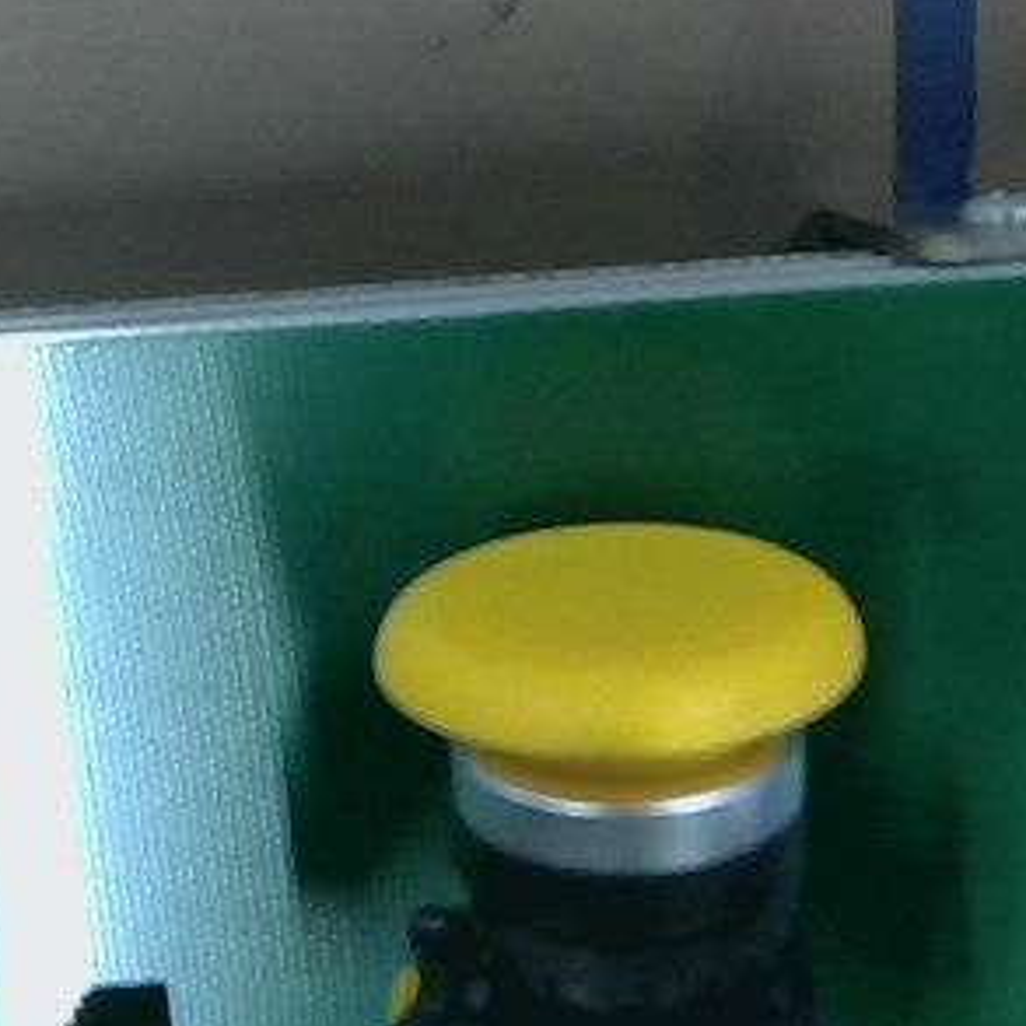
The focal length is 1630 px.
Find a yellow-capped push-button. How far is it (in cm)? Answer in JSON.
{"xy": [628, 663], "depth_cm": 12.9}
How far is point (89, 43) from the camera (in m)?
0.219
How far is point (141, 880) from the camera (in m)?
0.161
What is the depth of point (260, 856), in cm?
16.0
